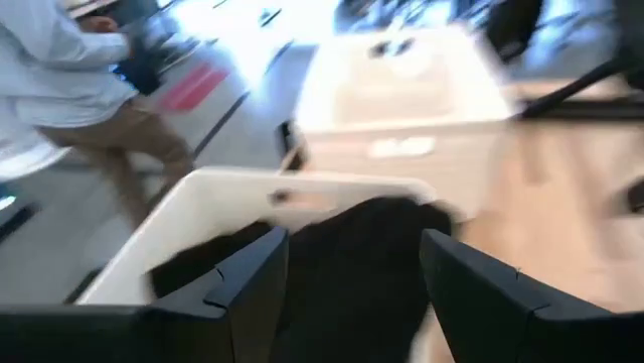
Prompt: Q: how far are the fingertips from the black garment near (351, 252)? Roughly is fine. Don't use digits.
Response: twenty-two centimetres

